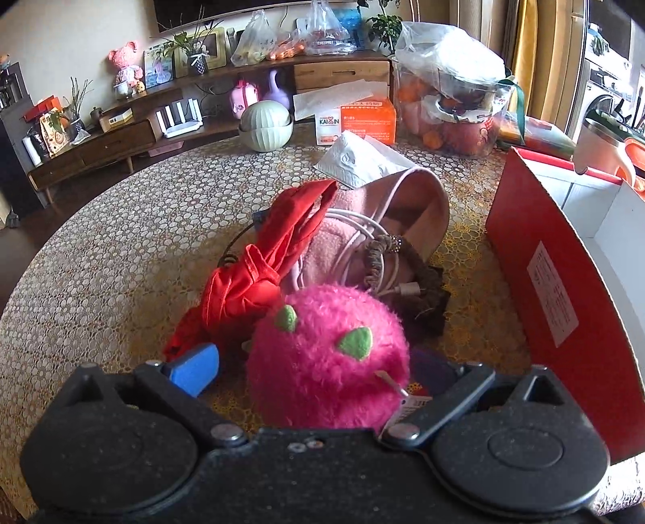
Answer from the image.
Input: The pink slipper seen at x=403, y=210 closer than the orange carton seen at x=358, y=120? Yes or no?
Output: yes
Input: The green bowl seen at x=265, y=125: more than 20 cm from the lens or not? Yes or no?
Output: yes
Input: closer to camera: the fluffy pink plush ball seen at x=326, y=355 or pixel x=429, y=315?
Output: Should be the fluffy pink plush ball seen at x=326, y=355.
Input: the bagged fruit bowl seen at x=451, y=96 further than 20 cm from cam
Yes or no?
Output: yes
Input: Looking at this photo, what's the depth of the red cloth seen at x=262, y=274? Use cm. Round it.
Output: Maybe 19 cm.
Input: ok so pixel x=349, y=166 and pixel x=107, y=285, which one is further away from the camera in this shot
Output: Pixel x=349, y=166 is the more distant one.
